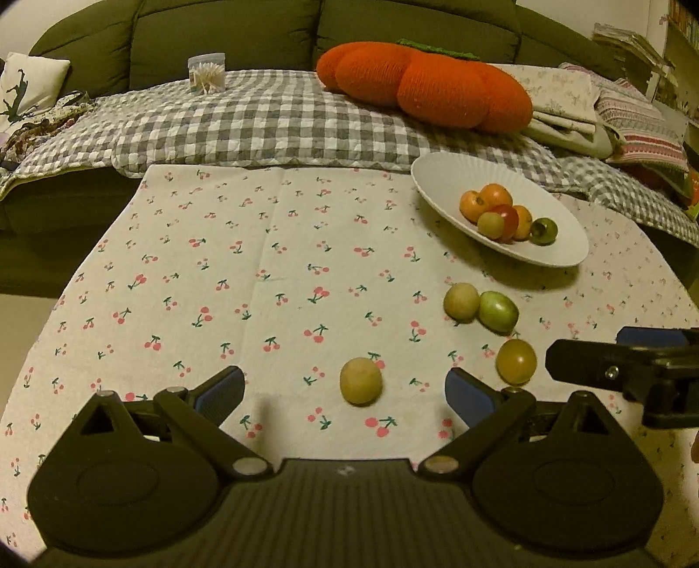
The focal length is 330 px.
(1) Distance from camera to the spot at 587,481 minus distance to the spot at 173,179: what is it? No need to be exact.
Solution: around -296 millimeters
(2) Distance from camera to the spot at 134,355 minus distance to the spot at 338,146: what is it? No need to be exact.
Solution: around -190 millimeters
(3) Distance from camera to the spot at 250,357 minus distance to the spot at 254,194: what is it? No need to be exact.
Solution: around -137 millimeters
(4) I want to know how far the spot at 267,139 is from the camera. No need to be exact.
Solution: around 365 millimeters
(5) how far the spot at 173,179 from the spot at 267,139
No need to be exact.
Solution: around 126 millimeters
